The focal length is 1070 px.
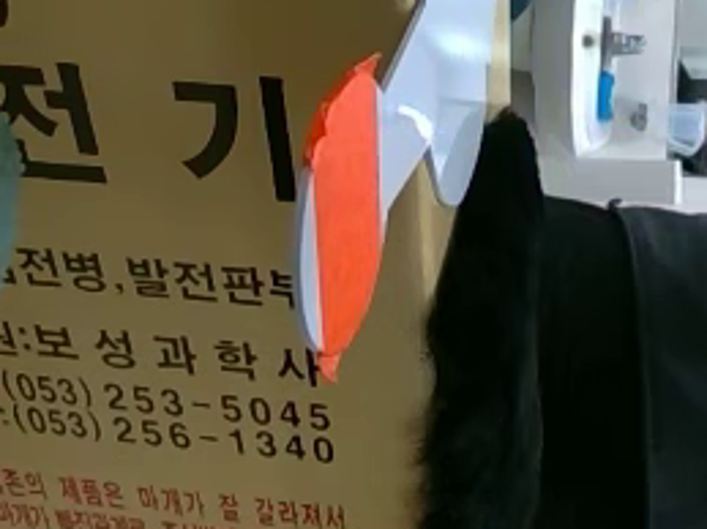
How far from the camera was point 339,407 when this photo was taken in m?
0.18

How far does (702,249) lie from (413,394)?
94.4 centimetres

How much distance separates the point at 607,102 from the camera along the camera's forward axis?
2513mm

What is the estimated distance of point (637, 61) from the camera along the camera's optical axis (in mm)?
2513

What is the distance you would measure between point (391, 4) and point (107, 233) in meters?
0.06

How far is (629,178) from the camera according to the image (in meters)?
2.31

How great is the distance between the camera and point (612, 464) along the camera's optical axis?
3.350 ft

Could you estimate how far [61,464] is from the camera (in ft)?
0.68

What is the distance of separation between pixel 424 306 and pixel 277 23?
1.97 inches

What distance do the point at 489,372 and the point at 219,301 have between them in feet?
0.15

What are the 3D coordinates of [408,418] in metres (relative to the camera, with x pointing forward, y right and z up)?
(0.176, 0.009, -0.024)

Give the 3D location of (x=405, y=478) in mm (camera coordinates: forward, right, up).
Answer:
(185, 9, -35)

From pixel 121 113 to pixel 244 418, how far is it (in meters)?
0.06

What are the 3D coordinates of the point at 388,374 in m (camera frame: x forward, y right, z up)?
(0.171, 0.006, -0.017)

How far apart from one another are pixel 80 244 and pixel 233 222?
2.6 centimetres

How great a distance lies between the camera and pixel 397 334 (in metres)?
0.17

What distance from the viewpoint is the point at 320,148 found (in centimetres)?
9.7

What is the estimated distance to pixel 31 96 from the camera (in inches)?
6.10
